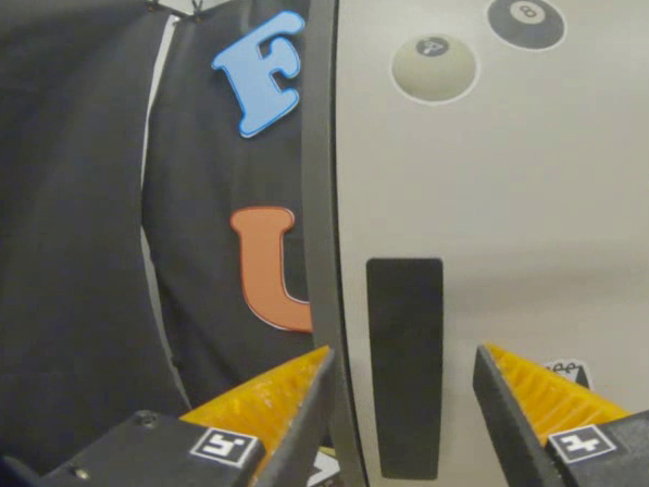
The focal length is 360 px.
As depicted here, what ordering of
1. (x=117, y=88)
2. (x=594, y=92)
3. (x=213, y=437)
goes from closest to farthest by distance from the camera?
1. (x=213, y=437)
2. (x=594, y=92)
3. (x=117, y=88)

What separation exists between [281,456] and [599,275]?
15.6 centimetres

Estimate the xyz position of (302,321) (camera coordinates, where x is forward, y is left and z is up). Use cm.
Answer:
(71.3, 4.8, -18.1)

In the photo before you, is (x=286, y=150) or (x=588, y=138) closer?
(x=588, y=138)

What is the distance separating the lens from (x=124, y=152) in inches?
31.35

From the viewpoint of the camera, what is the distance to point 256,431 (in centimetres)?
8.6

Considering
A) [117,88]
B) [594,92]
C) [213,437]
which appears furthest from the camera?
[117,88]

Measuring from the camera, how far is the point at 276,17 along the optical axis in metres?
0.763

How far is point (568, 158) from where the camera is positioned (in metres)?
0.131

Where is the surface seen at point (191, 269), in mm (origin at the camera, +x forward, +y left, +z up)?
(833, 328, -74)

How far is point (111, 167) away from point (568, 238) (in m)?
0.940

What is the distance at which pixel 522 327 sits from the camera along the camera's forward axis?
0.144 metres

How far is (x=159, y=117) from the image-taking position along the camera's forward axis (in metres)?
0.863

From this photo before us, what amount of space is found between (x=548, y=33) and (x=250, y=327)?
2.612 feet

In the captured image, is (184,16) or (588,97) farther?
(184,16)

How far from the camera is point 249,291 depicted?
2.533 feet

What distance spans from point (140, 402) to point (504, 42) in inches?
41.46

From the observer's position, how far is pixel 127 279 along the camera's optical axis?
2.630ft

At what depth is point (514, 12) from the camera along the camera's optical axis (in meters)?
0.125

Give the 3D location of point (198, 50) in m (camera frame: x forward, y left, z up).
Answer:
(0.855, 0.404, 0.624)

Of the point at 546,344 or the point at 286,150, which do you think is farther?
the point at 286,150

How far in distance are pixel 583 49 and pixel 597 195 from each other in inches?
3.46

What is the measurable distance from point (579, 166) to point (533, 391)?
11.7 cm
